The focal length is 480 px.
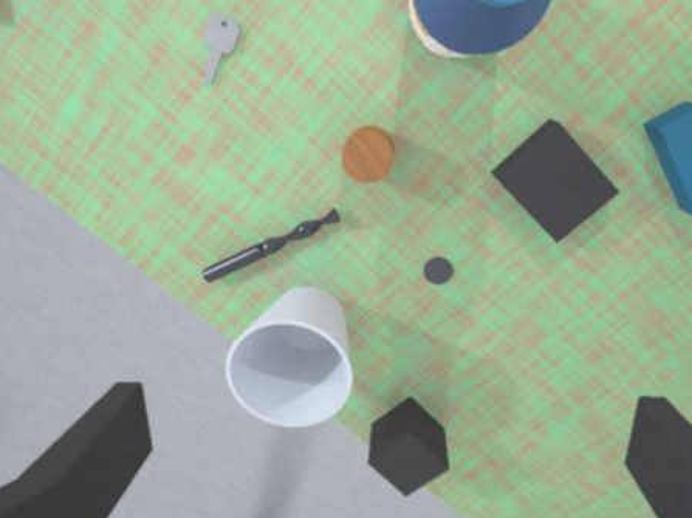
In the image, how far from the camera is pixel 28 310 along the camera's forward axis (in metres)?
1.500

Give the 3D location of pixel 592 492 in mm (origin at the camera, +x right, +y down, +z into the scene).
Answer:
(233, 220, 445)

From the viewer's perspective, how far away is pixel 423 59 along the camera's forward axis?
31.7cm

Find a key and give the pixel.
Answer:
[219,42]

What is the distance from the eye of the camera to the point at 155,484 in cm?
172.4

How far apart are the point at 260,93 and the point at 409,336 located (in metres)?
0.224

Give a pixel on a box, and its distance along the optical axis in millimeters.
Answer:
[554,180], 316 millimeters

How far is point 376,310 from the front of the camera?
396 mm

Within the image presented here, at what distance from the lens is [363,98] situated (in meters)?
0.332

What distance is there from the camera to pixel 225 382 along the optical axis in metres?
1.527

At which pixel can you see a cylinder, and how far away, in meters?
(367, 153), 0.316 meters

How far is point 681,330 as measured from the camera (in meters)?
0.372

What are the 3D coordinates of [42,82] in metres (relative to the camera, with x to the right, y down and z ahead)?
(-0.216, -0.127, 0.354)

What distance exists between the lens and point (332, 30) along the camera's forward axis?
0.317 metres

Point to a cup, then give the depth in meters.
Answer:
(293, 361), 0.401 meters

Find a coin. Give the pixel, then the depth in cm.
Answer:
(438, 269), 37.3 cm
